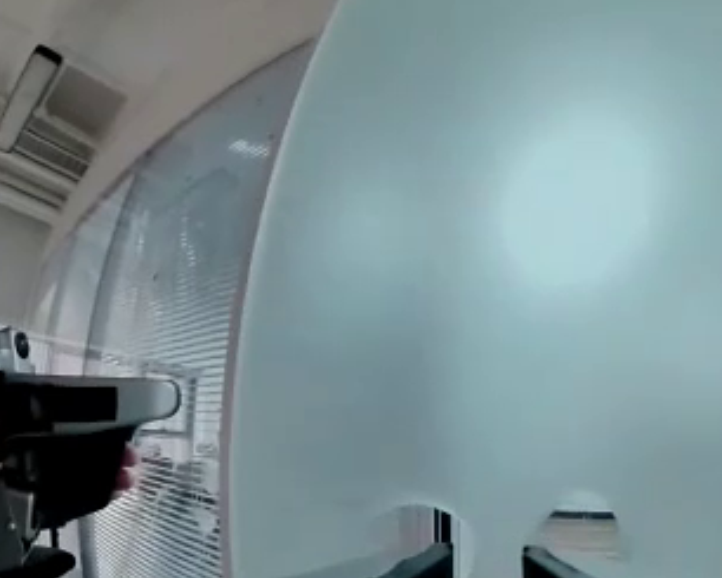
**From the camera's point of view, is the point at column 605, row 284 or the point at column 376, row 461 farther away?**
point at column 376, row 461

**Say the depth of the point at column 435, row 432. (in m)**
0.514

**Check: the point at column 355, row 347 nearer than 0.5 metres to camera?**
No.

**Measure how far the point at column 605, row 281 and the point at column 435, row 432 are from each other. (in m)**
0.356

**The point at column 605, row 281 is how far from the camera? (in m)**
0.450

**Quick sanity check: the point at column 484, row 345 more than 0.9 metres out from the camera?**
No.

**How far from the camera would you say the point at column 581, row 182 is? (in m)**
0.526

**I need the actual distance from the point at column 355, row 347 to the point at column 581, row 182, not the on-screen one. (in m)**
0.492

